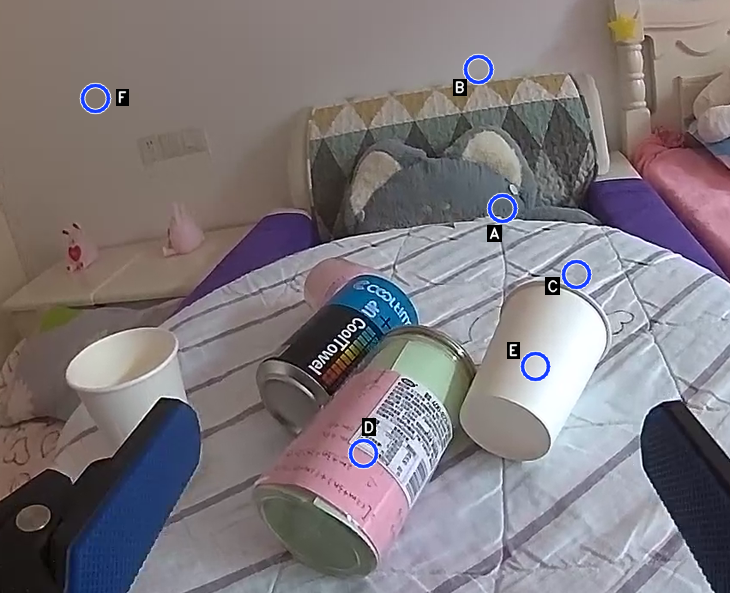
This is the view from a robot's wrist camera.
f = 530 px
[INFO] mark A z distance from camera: 103 centimeters.
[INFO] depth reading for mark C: 44 centimeters.
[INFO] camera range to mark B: 125 centimeters.
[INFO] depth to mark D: 23 centimeters.
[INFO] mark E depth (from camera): 27 centimeters.
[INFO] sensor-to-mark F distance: 150 centimeters.
